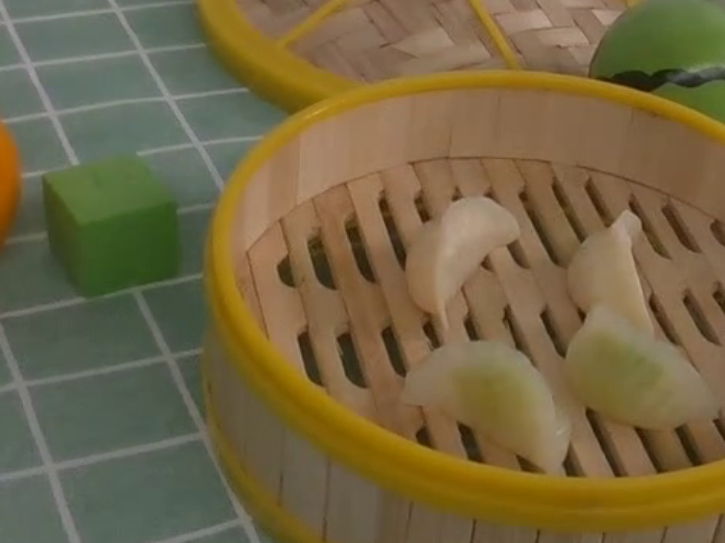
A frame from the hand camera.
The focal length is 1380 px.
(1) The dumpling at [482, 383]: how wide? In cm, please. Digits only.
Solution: 3.0
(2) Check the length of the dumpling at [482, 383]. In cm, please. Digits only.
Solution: 5.1
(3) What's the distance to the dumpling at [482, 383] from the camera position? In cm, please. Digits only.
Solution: 42.8
